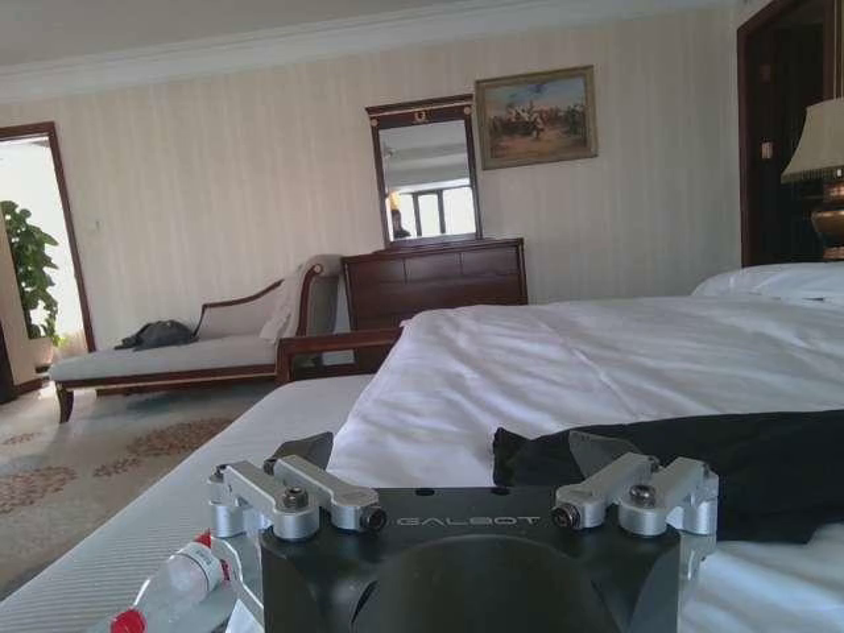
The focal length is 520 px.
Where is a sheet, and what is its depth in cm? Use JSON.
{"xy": [534, 369], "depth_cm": 88.1}
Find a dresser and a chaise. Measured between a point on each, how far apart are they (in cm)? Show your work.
Dresser: pixel (393, 284), depth ≈ 335.9 cm
Chaise: pixel (201, 361), depth ≈ 324.0 cm
Gap in the image plane ≈ 129.7 cm
Depth gap = 335.9 − 324.0 = 11.9 cm
Total distance = √(gap in the image plane² + depth gap²) = √(129.7² + 11.9²) = 130.2 cm
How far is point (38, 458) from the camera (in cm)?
266.7
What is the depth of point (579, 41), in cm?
353.9
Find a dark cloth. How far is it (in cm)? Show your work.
Location: (162, 332)
Edge pixels: (123, 339), (190, 330)
Size in the image = √((190 − 123)² + (339 − 330)²) = 68 px
Actual size ≈ 46.3 cm
Depth = focal length × actual size ÷ size in the image = 520 × 46.3 ÷ 68 = 354.1 cm
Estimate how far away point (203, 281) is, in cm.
391.6
